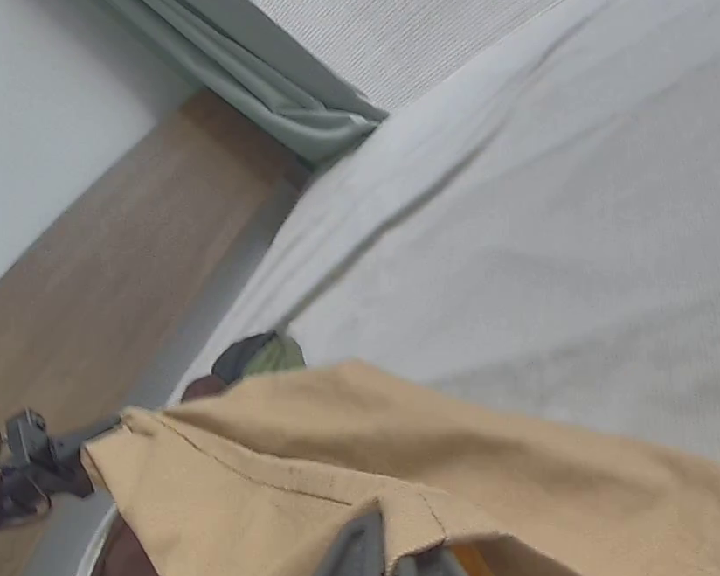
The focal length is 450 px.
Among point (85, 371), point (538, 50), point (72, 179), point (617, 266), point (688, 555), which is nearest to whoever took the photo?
point (688, 555)

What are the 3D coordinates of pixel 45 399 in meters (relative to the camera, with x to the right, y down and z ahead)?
(-0.680, 0.240, 0.855)

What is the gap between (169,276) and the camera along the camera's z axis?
3.696 ft

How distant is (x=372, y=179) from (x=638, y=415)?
0.80m

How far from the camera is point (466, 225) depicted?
0.51 meters

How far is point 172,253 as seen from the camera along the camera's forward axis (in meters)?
1.15

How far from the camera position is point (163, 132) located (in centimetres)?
124.3

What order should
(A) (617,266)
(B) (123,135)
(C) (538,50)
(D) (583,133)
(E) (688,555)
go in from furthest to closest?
(B) (123,135) > (C) (538,50) > (D) (583,133) > (A) (617,266) > (E) (688,555)

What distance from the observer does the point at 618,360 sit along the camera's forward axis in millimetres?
250

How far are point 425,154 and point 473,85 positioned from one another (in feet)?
0.77

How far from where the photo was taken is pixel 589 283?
309 mm

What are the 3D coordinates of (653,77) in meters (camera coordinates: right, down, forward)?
(0.315, -0.228, 0.403)

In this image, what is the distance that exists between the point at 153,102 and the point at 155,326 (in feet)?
2.38

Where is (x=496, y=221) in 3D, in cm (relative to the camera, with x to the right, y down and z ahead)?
(14.5, -7.0, 46.4)

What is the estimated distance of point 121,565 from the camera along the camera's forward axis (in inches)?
19.94

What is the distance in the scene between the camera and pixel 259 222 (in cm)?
143.1

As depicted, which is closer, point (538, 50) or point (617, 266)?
point (617, 266)

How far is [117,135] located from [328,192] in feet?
2.14

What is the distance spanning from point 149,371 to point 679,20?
122.8 cm

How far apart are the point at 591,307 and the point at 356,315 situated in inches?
12.89

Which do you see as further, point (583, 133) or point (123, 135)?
point (123, 135)

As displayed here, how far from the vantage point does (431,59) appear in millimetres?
1175

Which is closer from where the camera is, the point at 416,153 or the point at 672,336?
the point at 672,336
